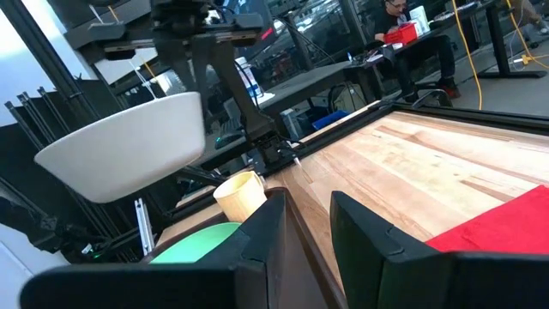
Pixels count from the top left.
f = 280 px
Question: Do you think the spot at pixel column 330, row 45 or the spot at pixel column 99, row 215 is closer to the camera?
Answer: The spot at pixel column 99, row 215

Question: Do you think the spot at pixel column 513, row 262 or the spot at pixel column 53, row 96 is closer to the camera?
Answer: The spot at pixel column 513, row 262

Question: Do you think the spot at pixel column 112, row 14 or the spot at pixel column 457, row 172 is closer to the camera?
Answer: The spot at pixel column 457, row 172

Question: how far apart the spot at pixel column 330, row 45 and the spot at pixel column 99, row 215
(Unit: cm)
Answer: 314 cm

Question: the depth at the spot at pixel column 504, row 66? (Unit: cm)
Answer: 293 cm

